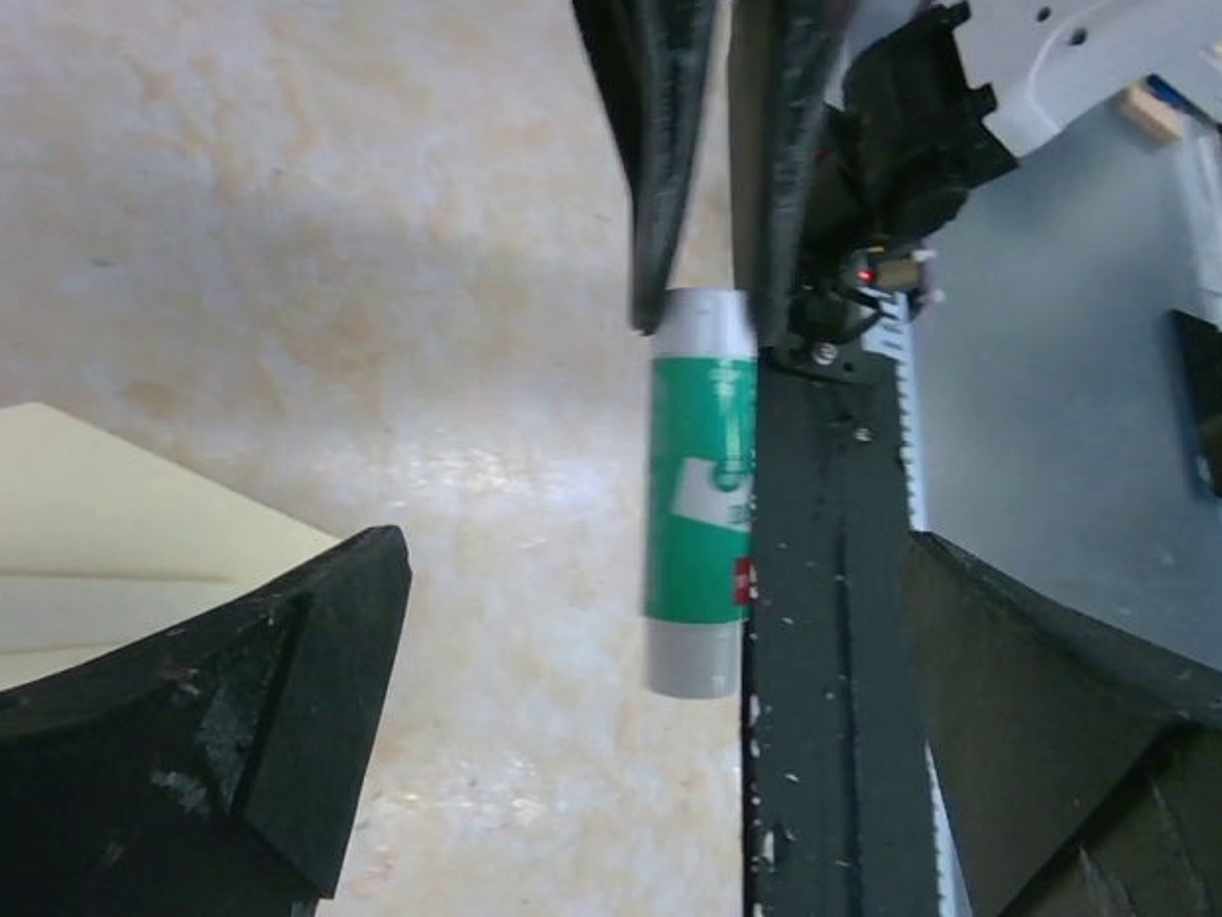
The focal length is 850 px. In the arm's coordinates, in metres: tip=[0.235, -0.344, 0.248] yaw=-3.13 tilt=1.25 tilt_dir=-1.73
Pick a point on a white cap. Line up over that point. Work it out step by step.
White cap: at (691, 652)
Where the gripper would land: (635, 559)
Offset right in the image: about 0.011 m
Offset up in the image: about -0.015 m
Image right, in the arm's axes = (cos(yaw), sin(yaw)) = (cos(-3.13), sin(-3.13)) = (-1.000, -0.012)
Image up, in the arm's axes = (-sin(yaw), cos(yaw)) = (0.012, -1.000)
Move = offset right * image right + offset up * image up = 0.011 * (-1.000, -0.012) + (-0.015) * (0.012, -1.000) = (-0.011, 0.015) m
Target = tip + move = (0.235, -0.344) + (-0.011, 0.015) = (0.224, -0.329) m
Distance to move = sqrt((-0.011)^2 + 0.015^2) = 0.019 m
Lined up already (within 0.02 m)? 0.019 < 0.02, so yes
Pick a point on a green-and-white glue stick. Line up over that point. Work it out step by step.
Green-and-white glue stick: at (703, 337)
Where the gripper would land: (635, 559)
Offset right in the image: about 0.003 m
Offset up in the image: about 0.037 m
Image right, in the arm's axes = (cos(yaw), sin(yaw)) = (cos(-3.13), sin(-3.13)) = (-1.000, -0.012)
Image up, in the arm's axes = (-sin(yaw), cos(yaw)) = (0.012, -1.000)
Move = offset right * image right + offset up * image up = 0.003 * (-1.000, -0.012) + 0.037 * (0.012, -1.000) = (-0.003, -0.037) m
Target = tip + move = (0.235, -0.344) + (-0.003, -0.037) = (0.232, -0.381) m
Distance to move = sqrt((-0.003)^2 + (-0.037)^2) = 0.037 m
Lined up already (within 0.02 m)? 0.037 >= 0.02, so no
